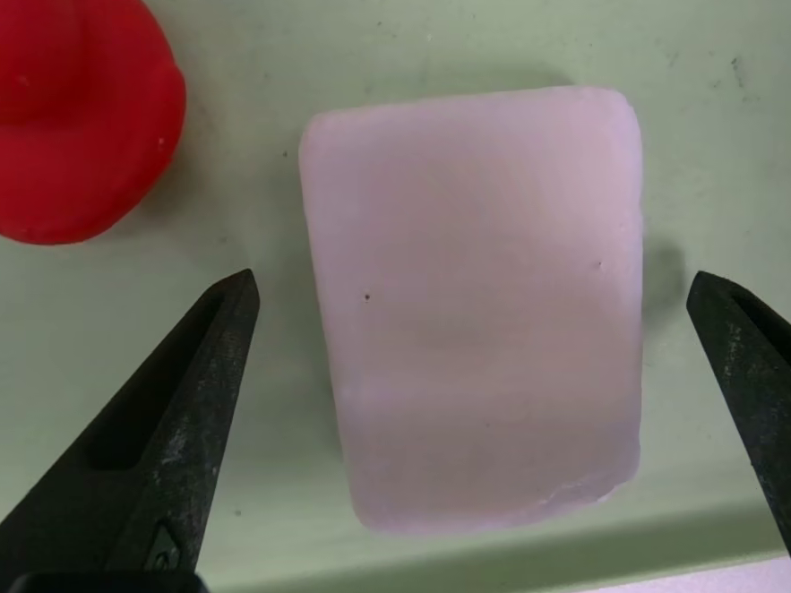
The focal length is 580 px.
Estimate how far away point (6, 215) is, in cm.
10.1
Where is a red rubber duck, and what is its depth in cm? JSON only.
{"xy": [38, 70], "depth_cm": 8.4}
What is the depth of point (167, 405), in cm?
8.5
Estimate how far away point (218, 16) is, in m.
0.114
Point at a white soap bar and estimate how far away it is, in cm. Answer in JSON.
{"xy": [473, 213], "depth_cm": 9.8}
